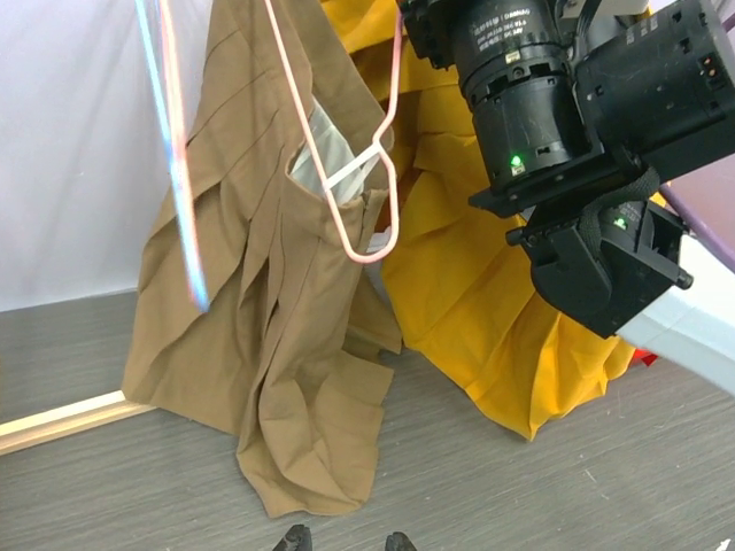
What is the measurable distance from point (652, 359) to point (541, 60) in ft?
1.631

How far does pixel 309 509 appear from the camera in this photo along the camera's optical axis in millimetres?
486

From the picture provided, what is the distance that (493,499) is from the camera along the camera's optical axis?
0.518 metres

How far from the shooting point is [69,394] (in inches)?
19.90

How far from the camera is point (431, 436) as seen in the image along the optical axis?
1.759ft

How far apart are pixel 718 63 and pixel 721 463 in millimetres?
535

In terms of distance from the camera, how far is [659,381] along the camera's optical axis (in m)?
0.602

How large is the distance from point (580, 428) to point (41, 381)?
1.930ft

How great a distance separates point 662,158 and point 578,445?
1.347ft

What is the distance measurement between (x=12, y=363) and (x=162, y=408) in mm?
168

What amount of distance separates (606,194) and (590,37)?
77 mm

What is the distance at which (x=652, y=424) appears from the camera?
0.578 m

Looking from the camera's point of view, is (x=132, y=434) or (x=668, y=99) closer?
(x=668, y=99)

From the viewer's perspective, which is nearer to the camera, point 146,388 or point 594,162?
point 594,162

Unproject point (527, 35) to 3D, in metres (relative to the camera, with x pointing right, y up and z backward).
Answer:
(0.077, 0.115, -0.239)

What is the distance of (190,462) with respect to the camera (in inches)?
19.46

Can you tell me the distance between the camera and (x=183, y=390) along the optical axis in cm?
50.9

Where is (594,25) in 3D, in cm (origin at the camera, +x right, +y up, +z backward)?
(10.9, 12.0, -24.0)

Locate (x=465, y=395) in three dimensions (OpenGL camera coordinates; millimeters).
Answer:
(110, -135, -560)

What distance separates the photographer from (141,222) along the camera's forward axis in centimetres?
60.1

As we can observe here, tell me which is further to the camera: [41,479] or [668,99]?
[41,479]
